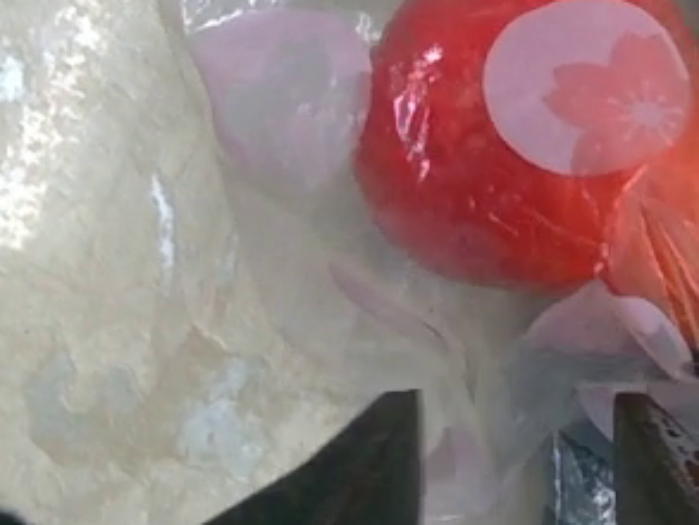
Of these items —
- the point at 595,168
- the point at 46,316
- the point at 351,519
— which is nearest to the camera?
the point at 351,519

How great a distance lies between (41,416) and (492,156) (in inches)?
4.66

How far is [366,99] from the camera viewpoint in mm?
140

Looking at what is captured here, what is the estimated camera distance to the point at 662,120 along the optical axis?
127 mm

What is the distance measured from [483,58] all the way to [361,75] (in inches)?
0.70

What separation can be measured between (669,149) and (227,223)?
0.098 meters

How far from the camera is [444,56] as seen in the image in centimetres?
13.3

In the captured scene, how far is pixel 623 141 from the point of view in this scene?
128mm

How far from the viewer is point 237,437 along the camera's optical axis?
210 millimetres

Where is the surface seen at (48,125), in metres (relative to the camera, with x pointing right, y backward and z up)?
(-0.054, -0.201, 0.026)

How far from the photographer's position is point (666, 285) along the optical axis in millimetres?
130

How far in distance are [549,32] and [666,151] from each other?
0.071 ft

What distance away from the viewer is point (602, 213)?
0.129 meters

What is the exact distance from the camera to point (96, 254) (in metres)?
0.205

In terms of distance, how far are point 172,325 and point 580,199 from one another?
101mm

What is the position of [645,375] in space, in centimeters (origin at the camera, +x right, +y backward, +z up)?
(4.1, -13.9, -1.6)

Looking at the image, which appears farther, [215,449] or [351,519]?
[215,449]

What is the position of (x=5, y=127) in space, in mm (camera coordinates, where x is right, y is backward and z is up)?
(-62, -202, 25)

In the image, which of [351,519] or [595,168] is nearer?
[351,519]

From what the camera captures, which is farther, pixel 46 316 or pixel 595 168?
pixel 46 316

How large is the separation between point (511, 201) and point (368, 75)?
2.6 centimetres

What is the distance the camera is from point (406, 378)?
202 millimetres

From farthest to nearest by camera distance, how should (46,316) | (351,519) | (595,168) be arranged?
(46,316)
(595,168)
(351,519)
